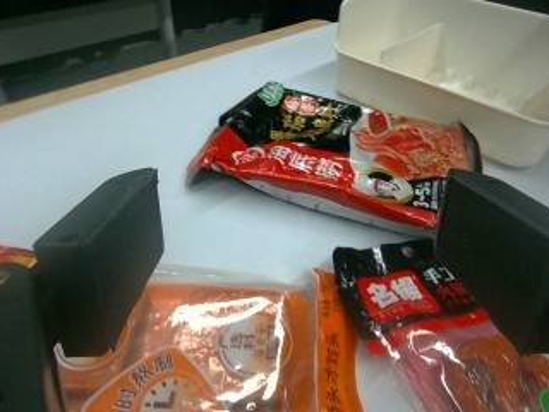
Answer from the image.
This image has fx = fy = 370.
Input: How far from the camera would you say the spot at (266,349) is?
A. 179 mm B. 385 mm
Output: A
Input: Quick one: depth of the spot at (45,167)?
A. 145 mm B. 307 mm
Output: B
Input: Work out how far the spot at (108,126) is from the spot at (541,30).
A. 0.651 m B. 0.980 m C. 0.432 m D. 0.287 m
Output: C
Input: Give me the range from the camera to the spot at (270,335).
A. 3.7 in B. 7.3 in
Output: B
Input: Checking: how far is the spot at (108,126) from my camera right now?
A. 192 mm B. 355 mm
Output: B
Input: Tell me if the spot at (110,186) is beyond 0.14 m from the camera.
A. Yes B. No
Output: B
